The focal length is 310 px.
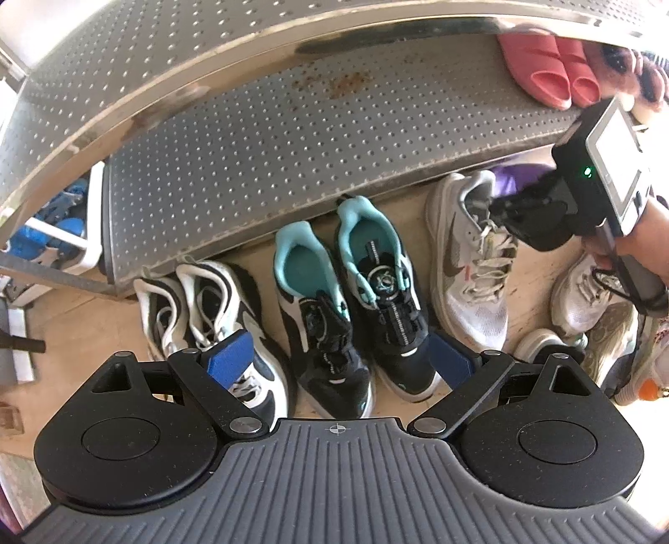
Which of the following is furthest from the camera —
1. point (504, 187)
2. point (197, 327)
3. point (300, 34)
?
point (504, 187)

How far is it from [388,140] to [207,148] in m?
0.28

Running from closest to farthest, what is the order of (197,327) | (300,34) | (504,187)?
(300,34) < (197,327) < (504,187)

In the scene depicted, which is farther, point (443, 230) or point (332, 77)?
point (332, 77)

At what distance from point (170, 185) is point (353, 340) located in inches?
14.12

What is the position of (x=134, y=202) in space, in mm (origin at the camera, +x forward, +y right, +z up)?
(426, -341, 104)

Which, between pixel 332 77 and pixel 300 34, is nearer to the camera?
pixel 300 34

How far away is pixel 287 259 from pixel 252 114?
25.7cm

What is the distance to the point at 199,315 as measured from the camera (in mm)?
354

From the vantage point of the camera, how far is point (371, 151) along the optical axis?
0.41 metres

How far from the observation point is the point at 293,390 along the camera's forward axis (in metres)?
0.38

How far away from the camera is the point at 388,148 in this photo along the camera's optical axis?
0.41 meters

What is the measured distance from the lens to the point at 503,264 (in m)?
0.35

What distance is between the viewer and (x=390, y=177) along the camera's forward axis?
1.322ft

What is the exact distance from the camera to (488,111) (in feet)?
1.38

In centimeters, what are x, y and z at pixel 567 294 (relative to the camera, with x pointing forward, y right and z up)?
(36.5, 32.9, -4.2)

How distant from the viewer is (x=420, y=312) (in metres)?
0.35

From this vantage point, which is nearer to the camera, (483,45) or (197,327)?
(197,327)

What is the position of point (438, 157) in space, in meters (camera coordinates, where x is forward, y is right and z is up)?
(0.405, 0.137, 0.151)

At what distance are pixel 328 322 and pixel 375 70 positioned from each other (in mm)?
407

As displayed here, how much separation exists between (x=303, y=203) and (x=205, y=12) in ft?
0.89

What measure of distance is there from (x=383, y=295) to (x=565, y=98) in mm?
487

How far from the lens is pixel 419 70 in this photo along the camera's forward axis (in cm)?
44.2
